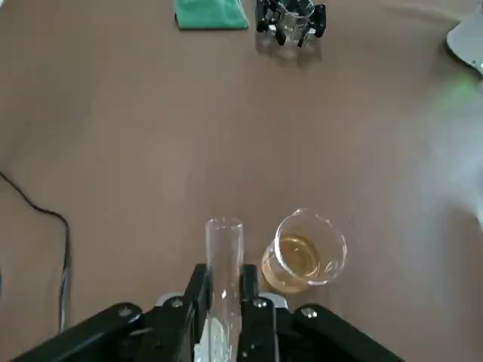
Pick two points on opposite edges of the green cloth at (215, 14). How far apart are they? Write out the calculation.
Physical size ~ 14.2 cm
Edges: (176, 14), (244, 14)
Size in pixels = 244 - 176 = 68 px
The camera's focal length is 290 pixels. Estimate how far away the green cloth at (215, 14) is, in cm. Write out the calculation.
Depth = focal length * physical size / size in pixels = 290 * 14.2 / 68 = 60.6 cm
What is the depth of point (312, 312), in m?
0.102
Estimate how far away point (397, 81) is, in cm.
59.7
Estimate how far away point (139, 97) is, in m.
0.484
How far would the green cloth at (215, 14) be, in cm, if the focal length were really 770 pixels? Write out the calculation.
Depth = focal length * physical size / size in pixels = 770 * 14.2 / 68 = 160.8 cm
